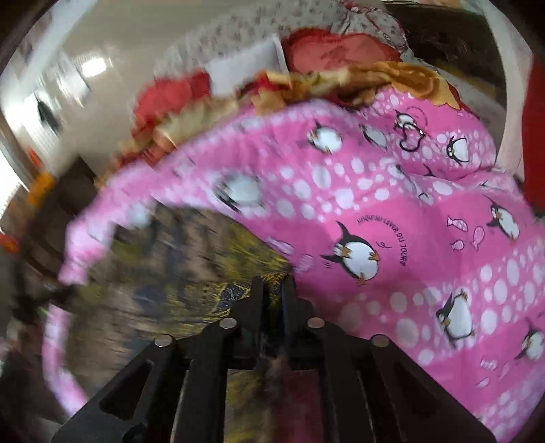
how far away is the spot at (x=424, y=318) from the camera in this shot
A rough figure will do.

11 cm

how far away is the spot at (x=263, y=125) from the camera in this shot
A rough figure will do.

25 cm

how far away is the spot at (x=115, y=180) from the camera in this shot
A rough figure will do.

38 cm

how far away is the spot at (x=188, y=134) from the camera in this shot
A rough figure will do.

32 cm

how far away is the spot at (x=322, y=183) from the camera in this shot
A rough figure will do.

20 cm

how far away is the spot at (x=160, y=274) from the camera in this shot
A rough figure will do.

21 cm

